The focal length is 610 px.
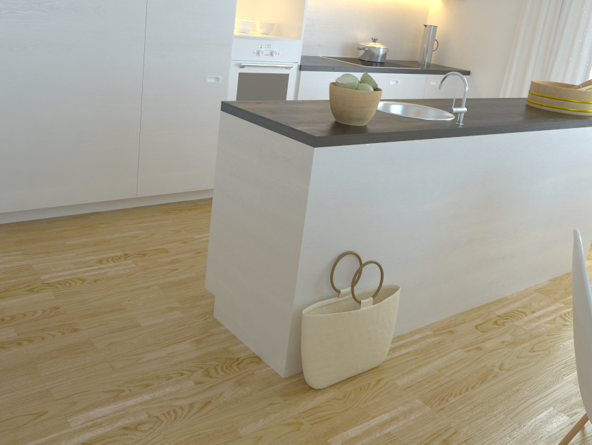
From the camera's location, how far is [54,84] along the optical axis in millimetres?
3166

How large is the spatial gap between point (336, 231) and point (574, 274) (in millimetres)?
922

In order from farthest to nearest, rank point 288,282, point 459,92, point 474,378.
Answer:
point 459,92, point 474,378, point 288,282

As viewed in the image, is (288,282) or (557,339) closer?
(288,282)

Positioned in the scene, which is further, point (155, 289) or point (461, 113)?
point (155, 289)

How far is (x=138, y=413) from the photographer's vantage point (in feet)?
6.82

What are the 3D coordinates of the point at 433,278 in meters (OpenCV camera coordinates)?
(0.63, 0.25, 2.80)

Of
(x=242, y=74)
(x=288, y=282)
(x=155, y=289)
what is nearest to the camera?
(x=288, y=282)

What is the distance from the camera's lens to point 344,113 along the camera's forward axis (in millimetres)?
2267

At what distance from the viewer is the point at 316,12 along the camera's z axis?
484 centimetres

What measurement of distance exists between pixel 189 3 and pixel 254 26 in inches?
42.8

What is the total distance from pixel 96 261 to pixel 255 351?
3.51 ft

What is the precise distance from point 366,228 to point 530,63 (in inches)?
129

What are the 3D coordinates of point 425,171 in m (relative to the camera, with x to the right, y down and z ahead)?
(0.53, -0.21, 2.49)

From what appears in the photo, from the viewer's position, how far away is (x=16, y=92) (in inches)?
120

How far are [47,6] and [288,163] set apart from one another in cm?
175

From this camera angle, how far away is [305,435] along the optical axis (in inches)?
82.2

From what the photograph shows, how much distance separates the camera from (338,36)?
16.6ft

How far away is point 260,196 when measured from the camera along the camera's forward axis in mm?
2330

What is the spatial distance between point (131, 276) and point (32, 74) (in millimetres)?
1182

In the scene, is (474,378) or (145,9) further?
(145,9)

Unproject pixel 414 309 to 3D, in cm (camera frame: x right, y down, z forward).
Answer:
(53, 39, 279)

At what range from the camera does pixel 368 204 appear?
91.9 inches
